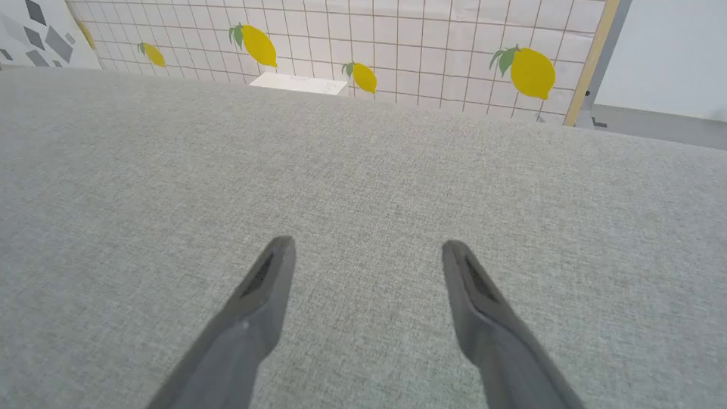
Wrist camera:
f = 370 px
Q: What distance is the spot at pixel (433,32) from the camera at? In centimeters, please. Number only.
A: 71.3
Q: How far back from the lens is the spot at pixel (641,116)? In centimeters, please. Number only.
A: 84.6
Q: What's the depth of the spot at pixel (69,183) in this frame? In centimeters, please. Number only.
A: 21.8
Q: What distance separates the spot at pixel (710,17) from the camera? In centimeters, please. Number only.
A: 68.5
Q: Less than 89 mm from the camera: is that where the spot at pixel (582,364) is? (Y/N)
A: N
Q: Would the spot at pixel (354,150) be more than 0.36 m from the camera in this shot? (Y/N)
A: N
